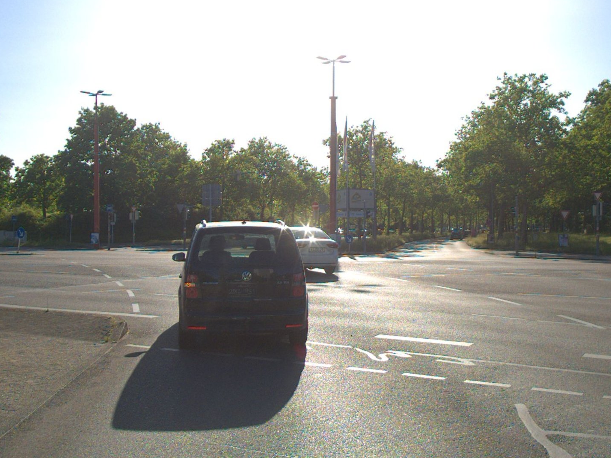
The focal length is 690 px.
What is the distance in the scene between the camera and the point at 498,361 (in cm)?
824

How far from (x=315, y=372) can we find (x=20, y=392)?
295cm

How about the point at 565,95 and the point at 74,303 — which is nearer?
the point at 74,303

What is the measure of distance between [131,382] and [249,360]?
1.64m

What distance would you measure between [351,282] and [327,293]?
118 inches

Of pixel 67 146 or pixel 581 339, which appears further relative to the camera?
pixel 67 146

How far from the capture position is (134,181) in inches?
3009

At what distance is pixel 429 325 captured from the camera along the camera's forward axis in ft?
36.0

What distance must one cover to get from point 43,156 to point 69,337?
234 ft

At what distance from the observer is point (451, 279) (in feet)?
65.3

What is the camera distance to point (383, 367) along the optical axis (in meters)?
7.91

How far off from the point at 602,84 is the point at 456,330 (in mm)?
66579

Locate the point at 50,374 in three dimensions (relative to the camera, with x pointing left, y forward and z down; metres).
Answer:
(2.69, 7.39, 1.46)

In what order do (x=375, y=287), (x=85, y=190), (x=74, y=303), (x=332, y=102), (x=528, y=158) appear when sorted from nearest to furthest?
(x=74, y=303) < (x=375, y=287) < (x=332, y=102) < (x=528, y=158) < (x=85, y=190)

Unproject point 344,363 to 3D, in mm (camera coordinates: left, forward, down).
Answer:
(-459, 8181, 1522)

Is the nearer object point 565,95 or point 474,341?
point 474,341

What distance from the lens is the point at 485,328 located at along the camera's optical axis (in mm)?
10629

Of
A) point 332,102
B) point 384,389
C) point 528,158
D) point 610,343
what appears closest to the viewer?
point 384,389

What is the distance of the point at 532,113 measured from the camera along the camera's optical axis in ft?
180

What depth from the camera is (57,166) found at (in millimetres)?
74977

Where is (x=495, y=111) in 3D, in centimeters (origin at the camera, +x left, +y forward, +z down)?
(-1591, 5723, -933)

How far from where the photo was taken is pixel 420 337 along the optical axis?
390 inches

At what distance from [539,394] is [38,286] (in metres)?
15.4
